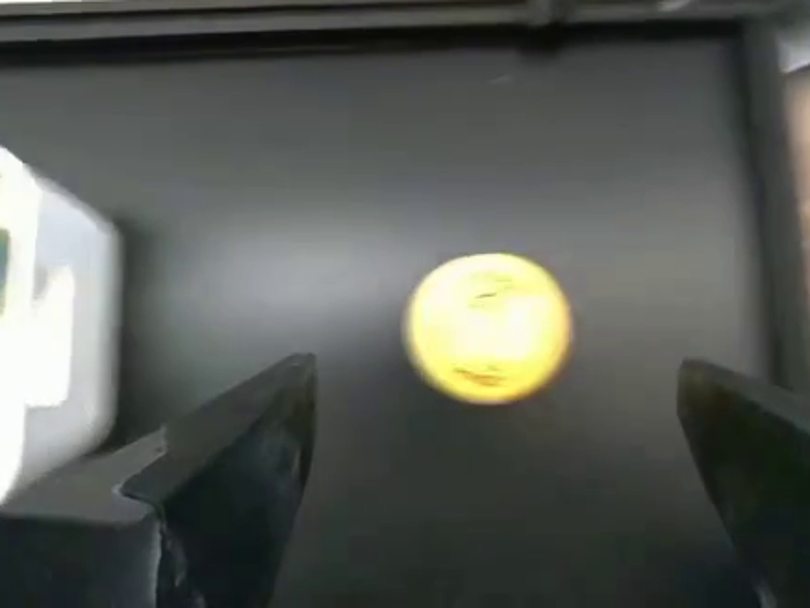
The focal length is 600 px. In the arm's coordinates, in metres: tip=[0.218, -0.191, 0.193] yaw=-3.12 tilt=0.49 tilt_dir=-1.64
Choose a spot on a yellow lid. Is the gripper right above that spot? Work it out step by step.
Yellow lid: pixel (488, 323)
Where the gripper would land: (464, 369)
Offset right in the image ~ 0.008 m
Offset up in the image ~ 0.016 m
Image right, in the arm's axes = (cos(yaw), sin(yaw)) = (cos(-3.12), sin(-3.12)) = (-1.000, -0.022)
Image up, in the arm's axes = (-sin(yaw), cos(yaw)) = (0.022, -1.000)
Move = offset right * image right + offset up * image up = 0.008 * (-1.000, -0.022) + 0.016 * (0.022, -1.000) = (-0.008, -0.016) m
Target = tip + move = (0.218, -0.191) + (-0.008, -0.016) = (0.210, -0.207) m
Distance to move = sqrt((-0.008)**2 + (-0.016)**2) = 0.018 m
Lined up (within 0.02 m)? 0.018 < 0.02, so yes
